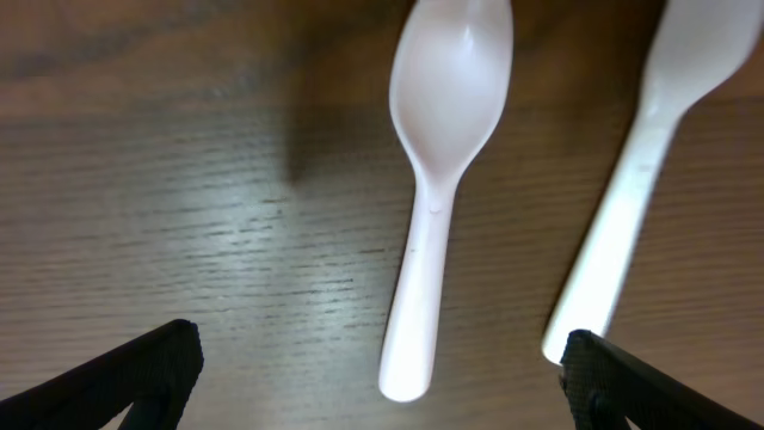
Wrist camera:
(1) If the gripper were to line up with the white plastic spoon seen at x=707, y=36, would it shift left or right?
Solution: right
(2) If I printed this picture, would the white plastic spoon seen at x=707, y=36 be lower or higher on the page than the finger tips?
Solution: higher
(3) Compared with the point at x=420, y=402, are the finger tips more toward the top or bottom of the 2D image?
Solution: top
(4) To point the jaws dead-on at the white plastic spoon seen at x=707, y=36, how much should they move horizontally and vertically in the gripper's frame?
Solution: right: 90mm, then up: 72mm
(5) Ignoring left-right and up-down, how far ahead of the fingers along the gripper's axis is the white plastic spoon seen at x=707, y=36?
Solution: approx. 45mm
